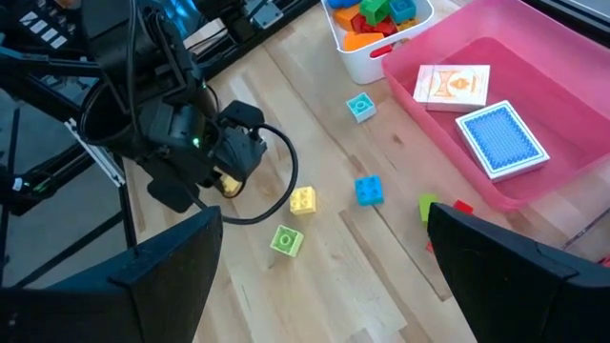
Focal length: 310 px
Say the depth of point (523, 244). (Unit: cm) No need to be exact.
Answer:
7 cm
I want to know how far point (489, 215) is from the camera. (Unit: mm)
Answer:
359 mm
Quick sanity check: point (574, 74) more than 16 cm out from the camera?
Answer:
yes
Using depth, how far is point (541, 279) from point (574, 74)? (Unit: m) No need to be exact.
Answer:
0.45 m
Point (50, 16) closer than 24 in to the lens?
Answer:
no
